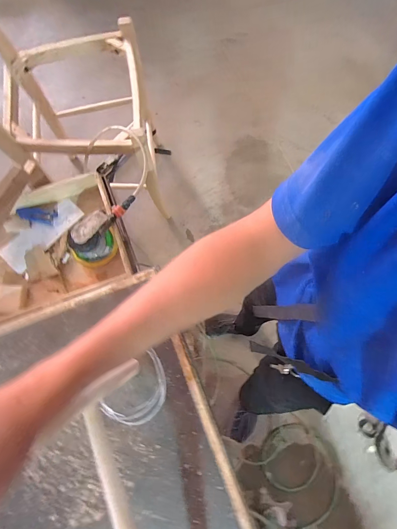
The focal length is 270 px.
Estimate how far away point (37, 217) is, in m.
0.692
